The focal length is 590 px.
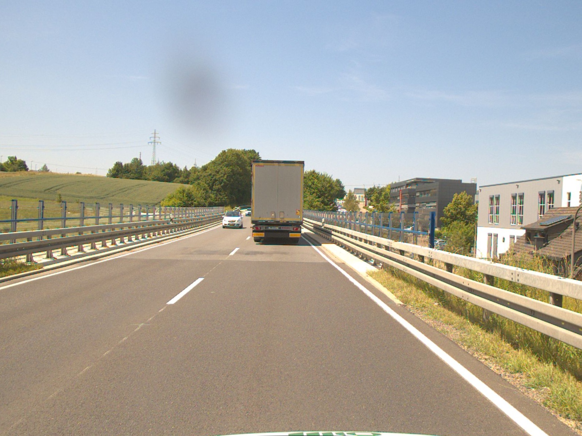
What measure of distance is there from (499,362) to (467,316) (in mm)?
2416

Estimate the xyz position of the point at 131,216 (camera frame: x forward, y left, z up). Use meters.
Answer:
(31.29, 8.45, 0.10)

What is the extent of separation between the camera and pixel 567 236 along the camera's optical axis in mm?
43577

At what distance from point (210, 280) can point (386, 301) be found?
184 inches

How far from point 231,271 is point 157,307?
5.96m

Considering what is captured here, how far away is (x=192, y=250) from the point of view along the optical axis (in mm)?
23966

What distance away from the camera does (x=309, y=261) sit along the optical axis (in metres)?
19.7

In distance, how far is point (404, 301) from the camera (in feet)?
35.3

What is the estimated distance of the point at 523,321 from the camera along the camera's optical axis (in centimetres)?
644

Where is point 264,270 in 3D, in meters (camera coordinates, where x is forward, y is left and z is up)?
(16.40, 0.74, -1.39)

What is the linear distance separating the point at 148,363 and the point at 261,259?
1405cm

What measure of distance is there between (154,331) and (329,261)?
41.9 ft

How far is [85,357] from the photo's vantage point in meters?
6.35

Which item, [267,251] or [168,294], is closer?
[168,294]

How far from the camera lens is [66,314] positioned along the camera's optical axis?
29.6 feet

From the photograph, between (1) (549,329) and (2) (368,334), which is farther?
(2) (368,334)

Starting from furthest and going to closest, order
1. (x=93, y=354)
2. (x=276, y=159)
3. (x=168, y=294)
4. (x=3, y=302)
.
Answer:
(x=276, y=159) → (x=168, y=294) → (x=3, y=302) → (x=93, y=354)

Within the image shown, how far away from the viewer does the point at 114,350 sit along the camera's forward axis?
674 centimetres

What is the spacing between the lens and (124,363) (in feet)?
20.0

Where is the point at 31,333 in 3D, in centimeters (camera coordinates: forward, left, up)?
(755, 330, -140)

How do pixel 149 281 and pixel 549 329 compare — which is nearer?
pixel 549 329

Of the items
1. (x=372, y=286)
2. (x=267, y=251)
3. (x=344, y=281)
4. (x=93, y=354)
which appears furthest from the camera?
(x=267, y=251)

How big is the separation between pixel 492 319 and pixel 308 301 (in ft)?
11.5
